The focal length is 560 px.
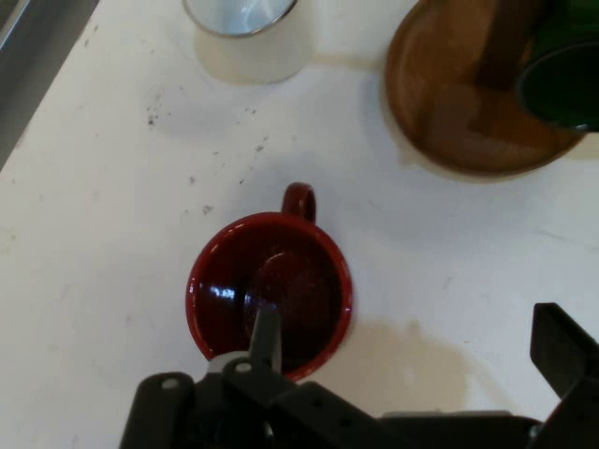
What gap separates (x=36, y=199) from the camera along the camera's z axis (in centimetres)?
47.6

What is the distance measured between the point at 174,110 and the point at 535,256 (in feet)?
0.978

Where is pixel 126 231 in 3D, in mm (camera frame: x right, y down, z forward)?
(-138, 6, 453)

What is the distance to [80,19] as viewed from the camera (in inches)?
20.00

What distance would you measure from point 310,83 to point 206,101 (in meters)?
0.087

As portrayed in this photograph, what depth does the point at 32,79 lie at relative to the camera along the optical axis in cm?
50.3

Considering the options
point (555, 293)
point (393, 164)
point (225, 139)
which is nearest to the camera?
point (555, 293)

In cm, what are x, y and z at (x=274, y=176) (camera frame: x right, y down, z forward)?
(-2.0, -3.7, 43.7)

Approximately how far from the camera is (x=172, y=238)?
17.46 inches

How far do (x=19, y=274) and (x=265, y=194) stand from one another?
21.3cm

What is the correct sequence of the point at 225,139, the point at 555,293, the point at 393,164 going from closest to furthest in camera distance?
the point at 555,293 → the point at 393,164 → the point at 225,139

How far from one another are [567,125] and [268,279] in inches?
8.74

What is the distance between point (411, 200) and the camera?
41.1 centimetres

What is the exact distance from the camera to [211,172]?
449 mm

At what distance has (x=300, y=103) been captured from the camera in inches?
17.53

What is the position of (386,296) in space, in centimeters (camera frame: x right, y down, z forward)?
(6.1, 5.2, 40.0)

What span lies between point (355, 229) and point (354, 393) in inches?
4.54

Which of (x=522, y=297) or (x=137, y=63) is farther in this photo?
(x=137, y=63)

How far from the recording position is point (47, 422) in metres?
0.431

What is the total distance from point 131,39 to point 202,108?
0.096 m

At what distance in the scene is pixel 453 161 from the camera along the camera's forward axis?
1.302 feet

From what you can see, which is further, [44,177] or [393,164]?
[44,177]

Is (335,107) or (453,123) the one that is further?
(335,107)
